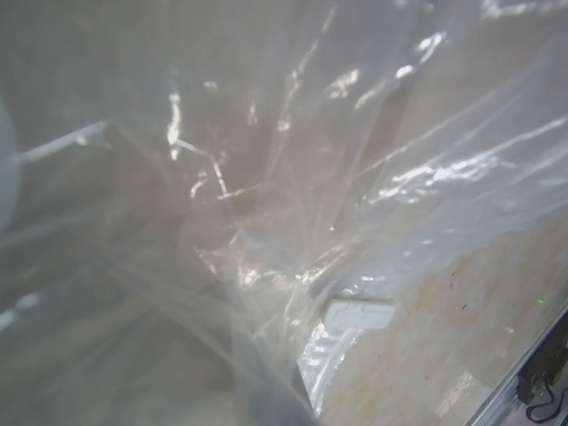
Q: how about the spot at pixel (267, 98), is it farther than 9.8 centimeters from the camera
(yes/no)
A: No
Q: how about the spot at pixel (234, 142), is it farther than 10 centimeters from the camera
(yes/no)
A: No
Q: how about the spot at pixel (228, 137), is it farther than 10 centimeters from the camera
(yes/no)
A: No
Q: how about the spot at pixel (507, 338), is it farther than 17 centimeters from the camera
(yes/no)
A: Yes
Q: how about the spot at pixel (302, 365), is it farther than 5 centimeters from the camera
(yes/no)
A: Yes
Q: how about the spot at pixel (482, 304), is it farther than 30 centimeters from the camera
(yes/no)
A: No
